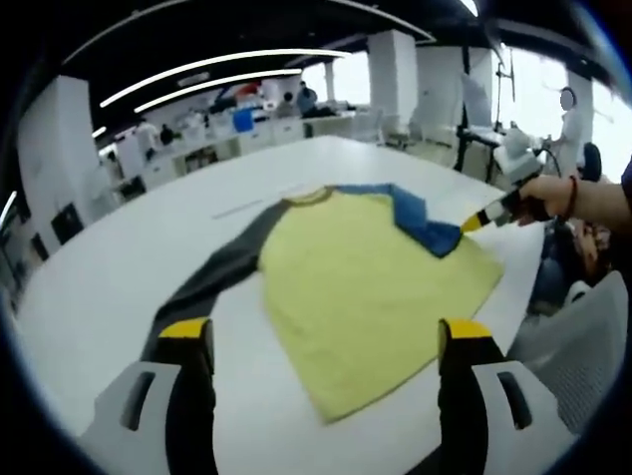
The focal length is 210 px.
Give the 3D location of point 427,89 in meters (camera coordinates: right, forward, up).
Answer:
(2.476, 3.415, 3.331)

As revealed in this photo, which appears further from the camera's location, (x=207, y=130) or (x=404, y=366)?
(x=207, y=130)

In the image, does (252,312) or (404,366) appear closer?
(404,366)

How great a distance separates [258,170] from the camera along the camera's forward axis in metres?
0.739

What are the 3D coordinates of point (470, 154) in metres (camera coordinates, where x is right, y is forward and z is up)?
(1.341, 1.385, 0.722)

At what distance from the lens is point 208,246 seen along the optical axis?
37.6cm

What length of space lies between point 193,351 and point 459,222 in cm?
45.5

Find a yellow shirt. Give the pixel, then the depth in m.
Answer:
(371,287), 0.263 m

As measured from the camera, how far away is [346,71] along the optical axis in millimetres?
4409

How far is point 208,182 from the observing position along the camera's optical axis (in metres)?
0.717

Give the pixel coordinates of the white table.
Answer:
(97,266)

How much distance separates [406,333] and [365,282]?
0.297 feet

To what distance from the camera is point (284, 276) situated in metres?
0.293

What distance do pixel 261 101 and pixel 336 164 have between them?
19.193ft

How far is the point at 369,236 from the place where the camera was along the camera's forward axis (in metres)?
0.352

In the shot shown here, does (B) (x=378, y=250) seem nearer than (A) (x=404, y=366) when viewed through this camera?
No

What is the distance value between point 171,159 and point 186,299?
84.86 inches

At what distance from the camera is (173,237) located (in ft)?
1.390

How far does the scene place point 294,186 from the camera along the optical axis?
569 mm
